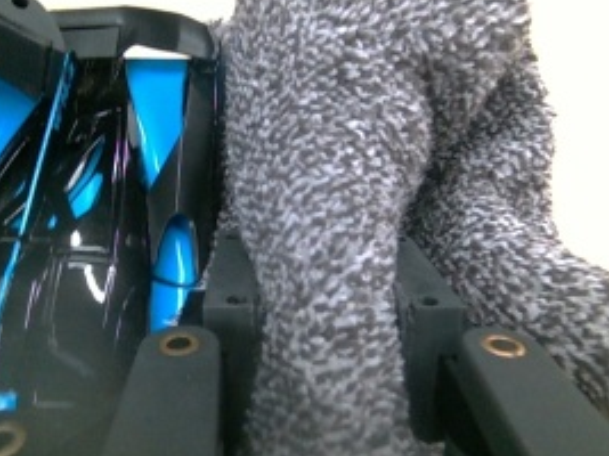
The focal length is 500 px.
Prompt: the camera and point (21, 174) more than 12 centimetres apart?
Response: no

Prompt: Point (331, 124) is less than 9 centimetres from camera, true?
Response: yes

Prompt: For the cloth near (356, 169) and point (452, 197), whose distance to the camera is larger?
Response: point (452, 197)

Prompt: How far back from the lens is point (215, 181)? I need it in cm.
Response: around 9.8 centimetres

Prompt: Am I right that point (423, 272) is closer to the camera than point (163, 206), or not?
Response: yes

